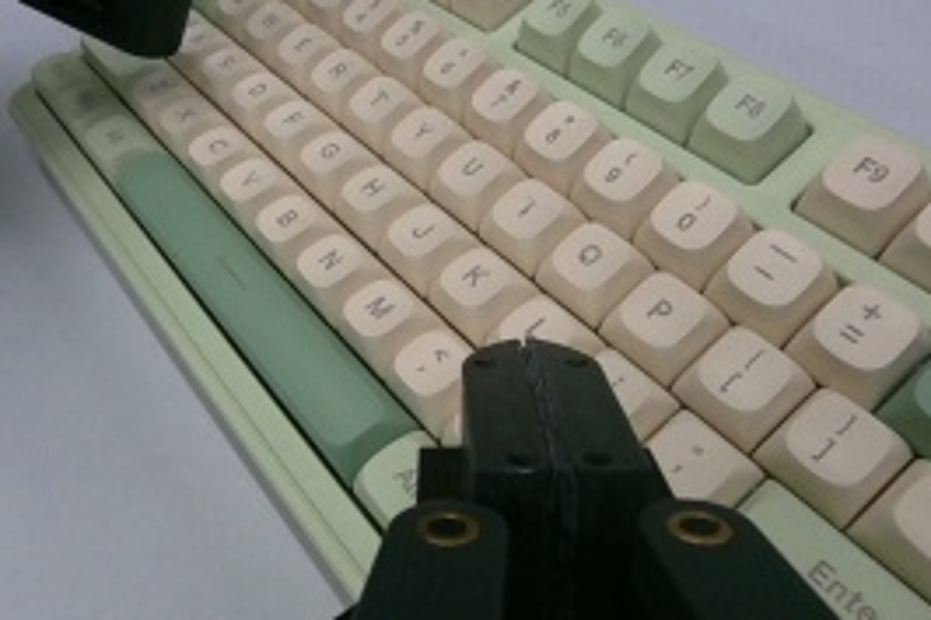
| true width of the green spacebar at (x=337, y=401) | 1.7 cm |
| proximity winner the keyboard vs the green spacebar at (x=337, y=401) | the green spacebar |
